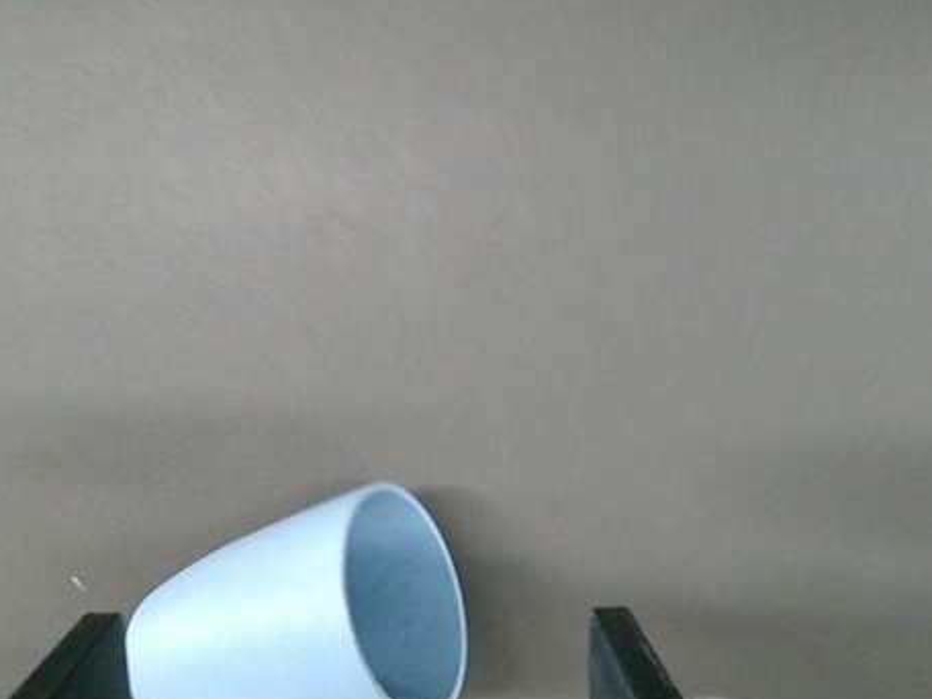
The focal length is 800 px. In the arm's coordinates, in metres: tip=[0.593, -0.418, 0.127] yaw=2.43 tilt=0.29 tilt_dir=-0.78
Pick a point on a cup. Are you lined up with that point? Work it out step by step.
Cup: at (315, 628)
Where the gripper would land: (489, 503)
Gap right in the image ≈ -0.037 m
Gap up in the image ≈ -0.020 m
Image right, in the arm's axes = (cos(yaw), sin(yaw)) = (cos(2.43), sin(2.43)) = (-0.757, 0.653)
Image up, in the arm's axes = (-sin(yaw), cos(yaw)) = (-0.653, -0.757)
Move = gap right × image right + gap up × image up = -0.037 × (-0.757, 0.653) + (-0.020) × (-0.653, -0.757) = (0.041, -0.009) m
Target = tip + move = (0.593, -0.418) + (0.041, -0.009) = (0.634, -0.427) m
Length of the move = √(0.041² + (-0.009)²) = 0.042 m
Lined up (within 0.02 m)? 0.042 ≥ 0.02, so no
